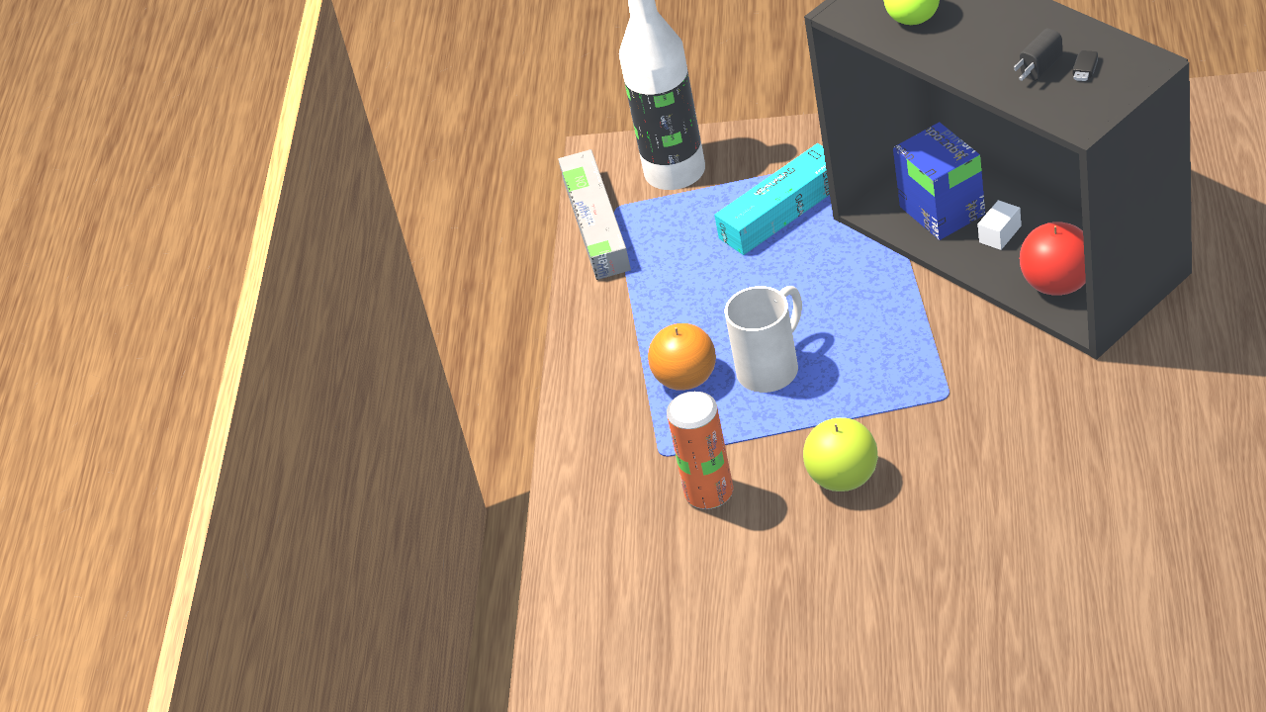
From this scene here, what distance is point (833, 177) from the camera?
2.970 meters

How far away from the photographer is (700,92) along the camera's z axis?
4347mm

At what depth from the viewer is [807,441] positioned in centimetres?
270.4

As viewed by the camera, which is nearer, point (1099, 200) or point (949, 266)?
point (1099, 200)

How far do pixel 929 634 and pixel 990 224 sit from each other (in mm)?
559

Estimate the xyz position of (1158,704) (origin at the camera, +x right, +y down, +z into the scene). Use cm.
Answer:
(50.4, 33.5, 246.8)

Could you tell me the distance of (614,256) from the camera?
9.835ft

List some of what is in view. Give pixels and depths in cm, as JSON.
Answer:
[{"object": "mug", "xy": [764, 336], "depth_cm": 278.3}, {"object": "box", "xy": [774, 202], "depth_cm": 300.2}]

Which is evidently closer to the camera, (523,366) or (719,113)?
(523,366)

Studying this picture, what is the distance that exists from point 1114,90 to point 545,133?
1.813 metres

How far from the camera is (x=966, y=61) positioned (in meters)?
2.716

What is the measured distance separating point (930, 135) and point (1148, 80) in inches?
13.94

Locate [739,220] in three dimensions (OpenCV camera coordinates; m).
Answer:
(0.124, -0.158, 2.990)

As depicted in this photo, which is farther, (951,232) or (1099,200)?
(951,232)

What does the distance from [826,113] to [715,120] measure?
139.1cm

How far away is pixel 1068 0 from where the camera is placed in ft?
14.310

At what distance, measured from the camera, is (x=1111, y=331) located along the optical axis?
9.162 feet

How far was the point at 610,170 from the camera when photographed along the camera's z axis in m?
3.155
